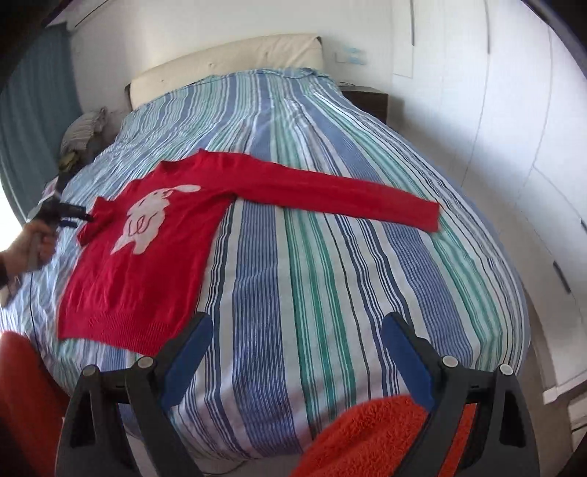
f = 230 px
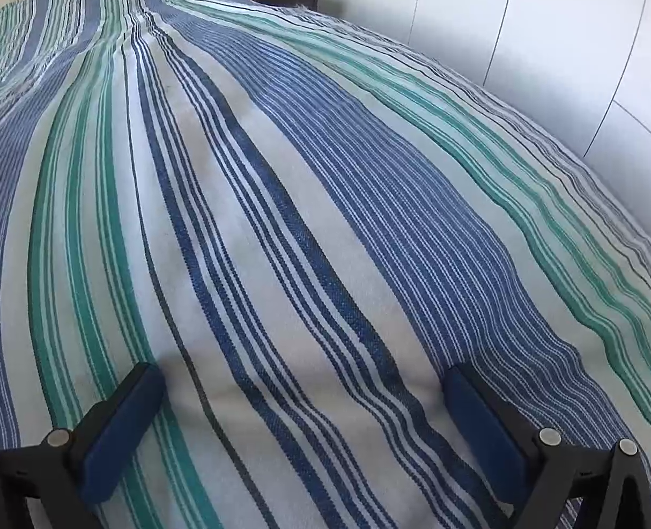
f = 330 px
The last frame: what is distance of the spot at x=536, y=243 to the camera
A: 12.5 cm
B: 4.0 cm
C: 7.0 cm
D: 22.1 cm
A
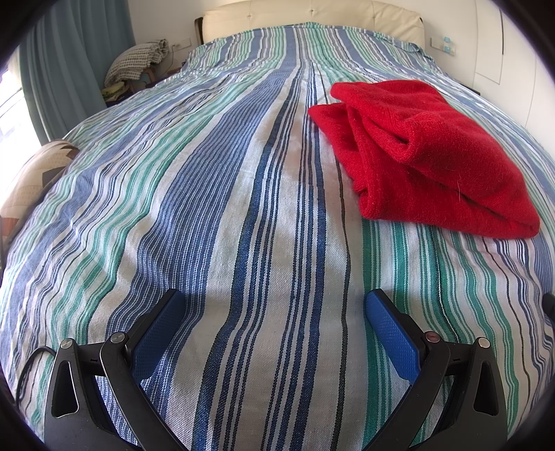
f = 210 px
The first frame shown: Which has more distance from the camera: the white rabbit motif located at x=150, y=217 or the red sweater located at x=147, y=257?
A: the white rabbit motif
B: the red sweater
A
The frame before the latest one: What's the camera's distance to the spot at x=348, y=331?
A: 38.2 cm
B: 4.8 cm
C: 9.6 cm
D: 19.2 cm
C
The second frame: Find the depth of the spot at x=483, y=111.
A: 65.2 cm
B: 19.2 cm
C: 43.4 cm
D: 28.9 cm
B
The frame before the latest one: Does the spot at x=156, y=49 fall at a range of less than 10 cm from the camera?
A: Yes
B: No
B
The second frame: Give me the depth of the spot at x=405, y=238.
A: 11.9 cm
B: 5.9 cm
A
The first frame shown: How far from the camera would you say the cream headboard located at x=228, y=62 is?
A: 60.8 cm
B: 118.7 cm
B
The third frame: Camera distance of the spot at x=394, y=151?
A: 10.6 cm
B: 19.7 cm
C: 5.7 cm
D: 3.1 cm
A
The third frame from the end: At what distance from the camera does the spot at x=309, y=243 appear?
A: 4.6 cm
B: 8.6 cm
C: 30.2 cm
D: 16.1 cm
C
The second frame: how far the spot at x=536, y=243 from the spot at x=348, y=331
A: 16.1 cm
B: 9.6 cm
B
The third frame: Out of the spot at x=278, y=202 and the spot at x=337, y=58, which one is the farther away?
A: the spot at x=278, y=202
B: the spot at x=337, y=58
B
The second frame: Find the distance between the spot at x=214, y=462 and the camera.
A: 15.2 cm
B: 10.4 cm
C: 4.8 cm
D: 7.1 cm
D
